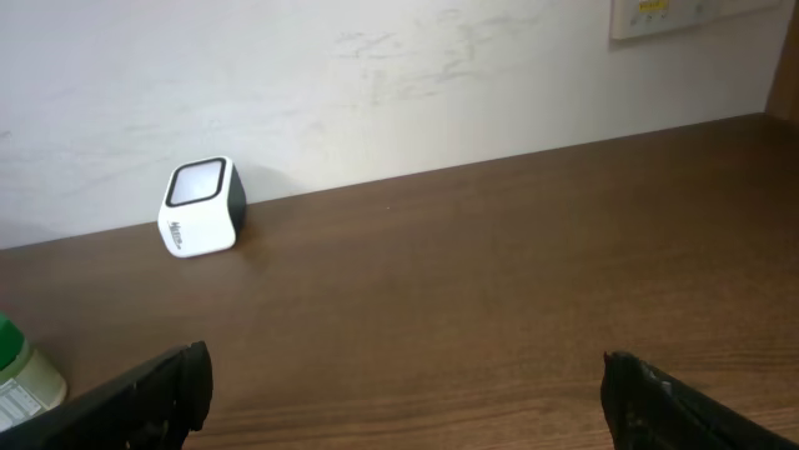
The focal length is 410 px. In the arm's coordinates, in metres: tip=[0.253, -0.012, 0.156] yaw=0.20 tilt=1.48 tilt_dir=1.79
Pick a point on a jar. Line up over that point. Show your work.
Jar: at (31, 380)
Going straight down, the gripper lands: below the picture
Error right in the picture ≈ -0.312 m
Error up in the picture ≈ 0.143 m
Picture right, in the arm's axes = (cos(yaw), sin(yaw)) = (cos(0.20), sin(0.20)) = (0.980, 0.199)
Picture up, in the arm's axes = (-sin(yaw), cos(yaw)) = (-0.199, 0.980)
Move = error right × picture right + error up × picture up = -0.312 × (0.980, 0.199) + 0.143 × (-0.199, 0.980) = (-0.334, 0.078) m
Target = tip + move = (0.253, -0.012) + (-0.334, 0.078) = (-0.081, 0.066) m
Distance to move = √((-0.334)² + 0.078²) = 0.343 m
Lined up to begin with (within 0.02 m)? 0.343 ≥ 0.02, so no
